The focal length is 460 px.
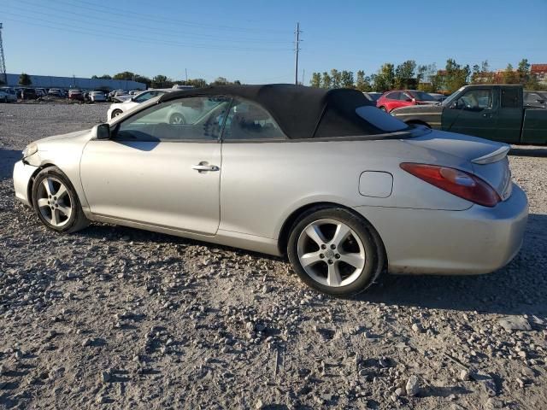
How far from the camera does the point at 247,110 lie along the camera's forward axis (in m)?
3.77

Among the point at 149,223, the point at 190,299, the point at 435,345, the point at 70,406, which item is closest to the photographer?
the point at 70,406

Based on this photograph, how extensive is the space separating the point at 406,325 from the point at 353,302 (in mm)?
428

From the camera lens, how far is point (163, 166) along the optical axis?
153 inches

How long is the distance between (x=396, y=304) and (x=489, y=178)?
3.57 ft

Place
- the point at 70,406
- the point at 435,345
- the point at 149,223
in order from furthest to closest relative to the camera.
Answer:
the point at 149,223
the point at 435,345
the point at 70,406

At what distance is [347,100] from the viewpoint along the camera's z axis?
12.4ft

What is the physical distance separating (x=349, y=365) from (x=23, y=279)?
2.56 metres

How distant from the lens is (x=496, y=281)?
3.68 metres

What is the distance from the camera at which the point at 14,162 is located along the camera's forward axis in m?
8.41

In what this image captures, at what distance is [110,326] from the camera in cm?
290

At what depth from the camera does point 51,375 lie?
95.0 inches

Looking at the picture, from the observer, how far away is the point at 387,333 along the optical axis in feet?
9.53

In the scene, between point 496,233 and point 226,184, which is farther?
point 226,184

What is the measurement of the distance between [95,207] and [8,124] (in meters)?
15.7

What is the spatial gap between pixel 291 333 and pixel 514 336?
1.41 metres

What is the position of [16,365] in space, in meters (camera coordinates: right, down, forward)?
(-1.40, 0.87, 2.49)

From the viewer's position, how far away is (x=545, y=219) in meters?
5.28

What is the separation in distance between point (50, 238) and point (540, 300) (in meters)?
4.28

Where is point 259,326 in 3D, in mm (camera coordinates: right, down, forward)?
(-91, 783, 2945)

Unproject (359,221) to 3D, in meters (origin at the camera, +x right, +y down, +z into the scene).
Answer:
(0.60, 0.12, 3.18)

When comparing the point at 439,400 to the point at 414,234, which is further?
the point at 414,234

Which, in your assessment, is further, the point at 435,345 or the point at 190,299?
the point at 190,299
